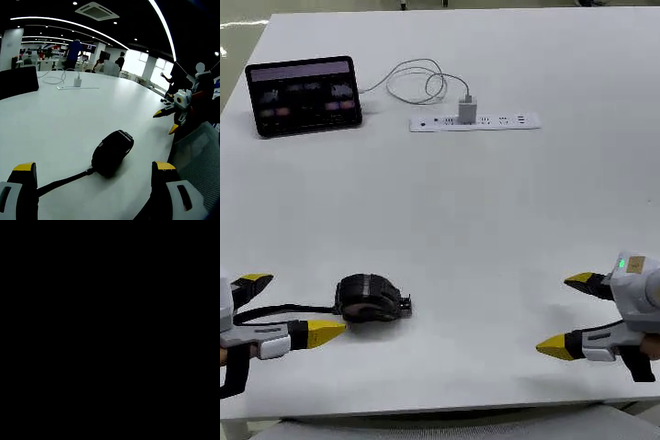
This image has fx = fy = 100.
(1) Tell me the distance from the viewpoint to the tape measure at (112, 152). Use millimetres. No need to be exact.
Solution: 151
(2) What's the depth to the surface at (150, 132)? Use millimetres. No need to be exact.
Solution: 386
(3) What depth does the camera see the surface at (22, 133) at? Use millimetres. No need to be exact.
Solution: 172
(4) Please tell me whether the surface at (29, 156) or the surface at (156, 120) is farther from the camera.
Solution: surface at (156, 120)
